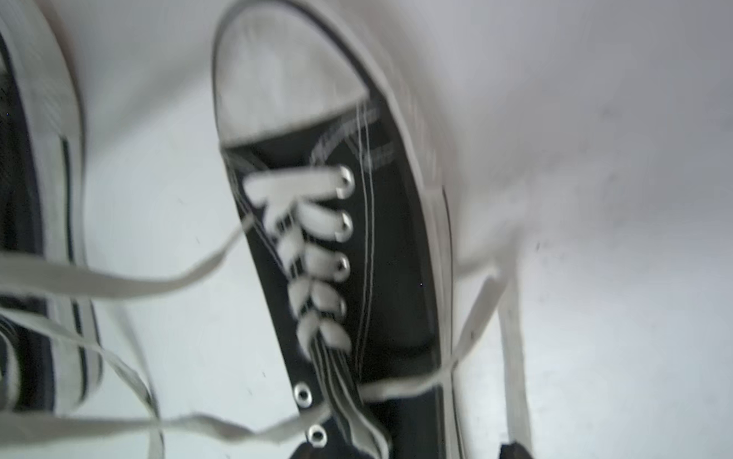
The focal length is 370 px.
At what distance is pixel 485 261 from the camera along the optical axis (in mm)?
157

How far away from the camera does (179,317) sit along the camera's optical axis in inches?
9.36

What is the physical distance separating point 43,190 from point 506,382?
0.28 metres

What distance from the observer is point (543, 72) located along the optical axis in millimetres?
141

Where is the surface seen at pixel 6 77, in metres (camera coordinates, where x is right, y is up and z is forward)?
(-0.191, 0.074, 0.224)

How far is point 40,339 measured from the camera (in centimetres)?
24.5

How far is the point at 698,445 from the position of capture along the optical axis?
0.13 m

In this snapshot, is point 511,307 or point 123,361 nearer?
point 511,307

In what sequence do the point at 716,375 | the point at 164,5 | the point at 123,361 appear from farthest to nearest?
the point at 123,361 → the point at 164,5 → the point at 716,375

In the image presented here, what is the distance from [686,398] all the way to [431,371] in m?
0.10

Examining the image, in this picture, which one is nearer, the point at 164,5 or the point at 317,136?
the point at 317,136

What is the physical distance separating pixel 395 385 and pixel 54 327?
8.35 inches

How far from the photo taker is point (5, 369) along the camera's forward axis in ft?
0.82

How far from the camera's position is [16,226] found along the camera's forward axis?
23.6 centimetres

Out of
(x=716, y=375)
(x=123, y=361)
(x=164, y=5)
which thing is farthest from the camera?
(x=123, y=361)

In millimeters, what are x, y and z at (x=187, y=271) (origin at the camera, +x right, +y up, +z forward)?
(-104, -23, 230)

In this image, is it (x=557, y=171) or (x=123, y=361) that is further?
(x=123, y=361)

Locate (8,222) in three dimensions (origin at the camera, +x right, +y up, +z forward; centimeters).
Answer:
(-20.2, 0.3, 23.4)

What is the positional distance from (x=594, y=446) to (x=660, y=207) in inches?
3.75

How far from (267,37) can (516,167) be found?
0.363 ft

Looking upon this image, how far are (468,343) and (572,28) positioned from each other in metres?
0.12

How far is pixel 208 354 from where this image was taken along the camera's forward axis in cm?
23.1

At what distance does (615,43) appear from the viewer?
131 mm
